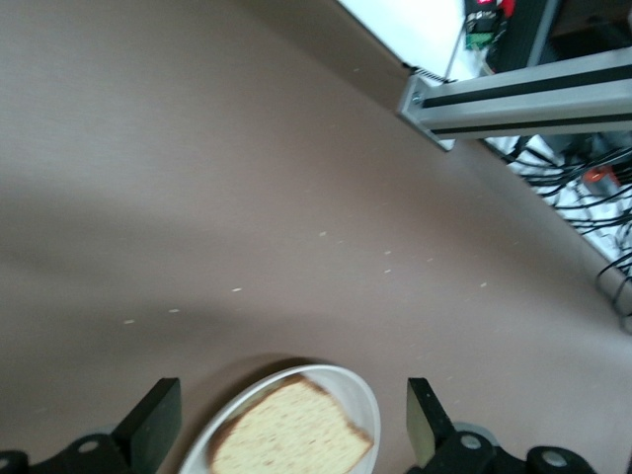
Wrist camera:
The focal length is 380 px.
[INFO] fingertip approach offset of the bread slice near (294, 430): 16.7cm.
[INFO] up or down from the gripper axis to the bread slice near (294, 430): Down.
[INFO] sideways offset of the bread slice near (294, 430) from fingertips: Left by 1.2cm.
